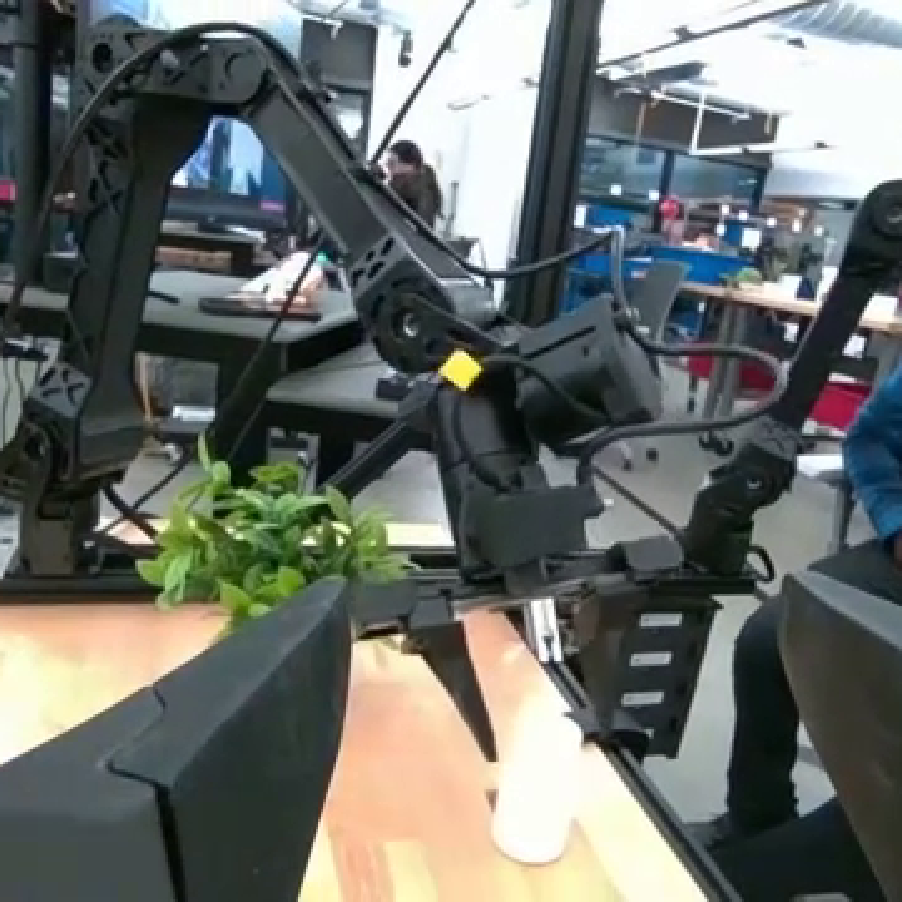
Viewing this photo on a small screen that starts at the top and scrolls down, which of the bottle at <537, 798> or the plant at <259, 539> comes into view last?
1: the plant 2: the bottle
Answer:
2
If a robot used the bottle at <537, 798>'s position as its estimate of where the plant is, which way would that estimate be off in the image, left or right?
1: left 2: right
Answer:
2
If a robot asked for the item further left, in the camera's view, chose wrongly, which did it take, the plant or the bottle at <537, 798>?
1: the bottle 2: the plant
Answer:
1
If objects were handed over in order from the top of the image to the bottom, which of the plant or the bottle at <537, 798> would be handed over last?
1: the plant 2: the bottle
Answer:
2
